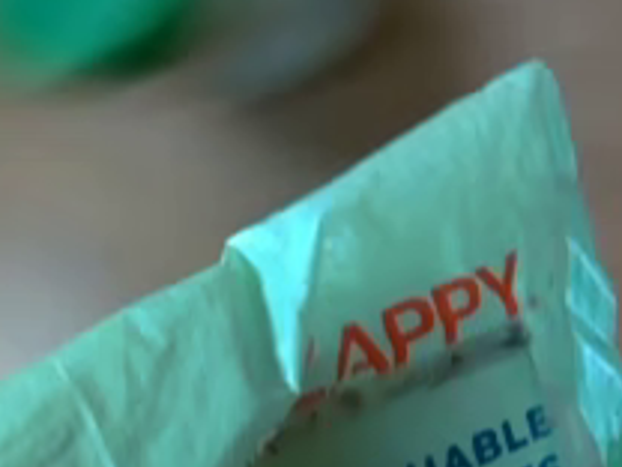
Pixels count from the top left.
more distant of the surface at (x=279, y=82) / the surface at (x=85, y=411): surface at (x=279, y=82)
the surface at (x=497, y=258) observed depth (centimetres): 11.0
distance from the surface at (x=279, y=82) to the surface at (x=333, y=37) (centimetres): 1.8
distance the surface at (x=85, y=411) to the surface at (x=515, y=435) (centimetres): 4.9
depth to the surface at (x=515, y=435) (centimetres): 10.9
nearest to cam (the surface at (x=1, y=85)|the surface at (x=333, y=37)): surface at (x=333, y=37)
